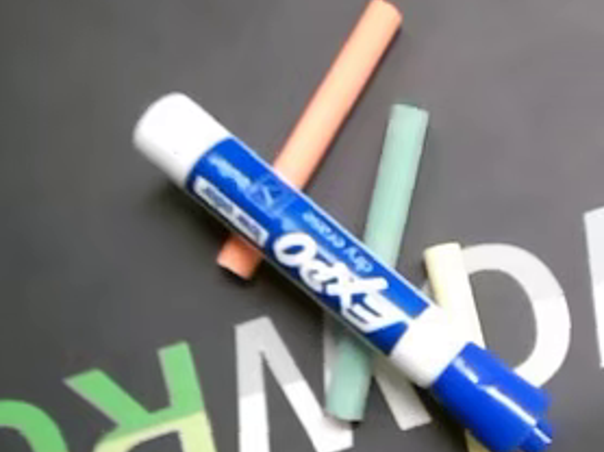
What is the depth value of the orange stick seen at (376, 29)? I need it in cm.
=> The orange stick seen at (376, 29) sits about 20 cm away.
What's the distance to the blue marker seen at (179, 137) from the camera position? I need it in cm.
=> The camera is 18 cm from the blue marker seen at (179, 137).
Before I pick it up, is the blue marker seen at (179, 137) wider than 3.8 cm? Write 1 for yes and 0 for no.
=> 0
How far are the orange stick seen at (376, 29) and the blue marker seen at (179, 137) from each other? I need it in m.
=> Looks like 0.06 m.
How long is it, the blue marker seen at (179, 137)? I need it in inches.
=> I'd say 5 in.
